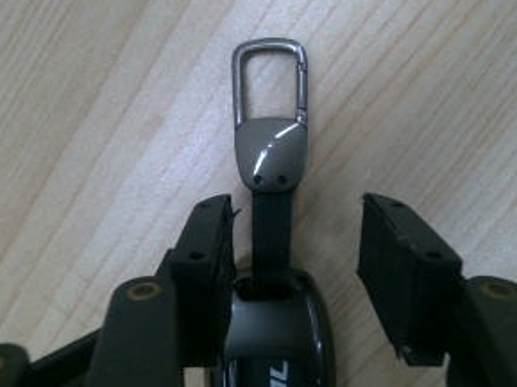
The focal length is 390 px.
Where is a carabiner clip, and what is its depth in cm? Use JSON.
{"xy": [269, 137], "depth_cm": 11.1}
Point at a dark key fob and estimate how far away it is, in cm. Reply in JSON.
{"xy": [272, 380], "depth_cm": 9.8}
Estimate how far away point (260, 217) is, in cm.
11.0
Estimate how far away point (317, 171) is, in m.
0.119
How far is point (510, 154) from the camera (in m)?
0.112
